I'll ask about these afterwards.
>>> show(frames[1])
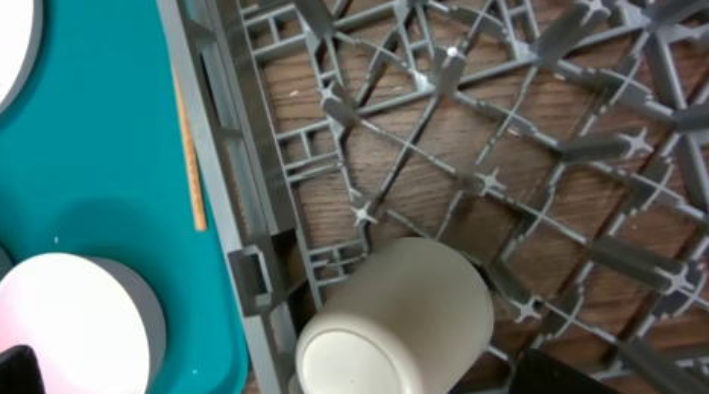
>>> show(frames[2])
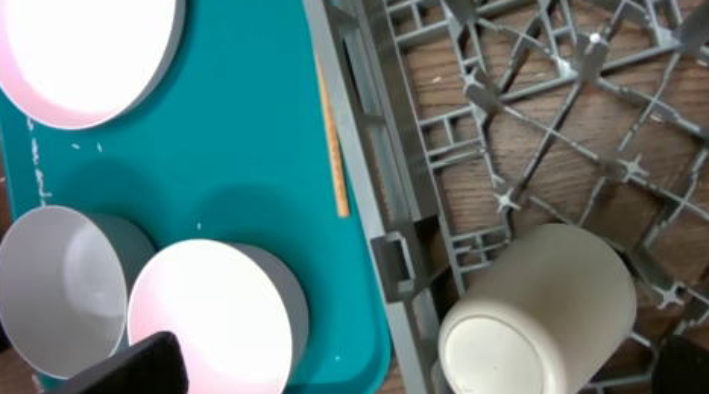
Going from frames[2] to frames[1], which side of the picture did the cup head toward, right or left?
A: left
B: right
A
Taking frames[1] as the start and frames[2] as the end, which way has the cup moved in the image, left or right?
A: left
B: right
B
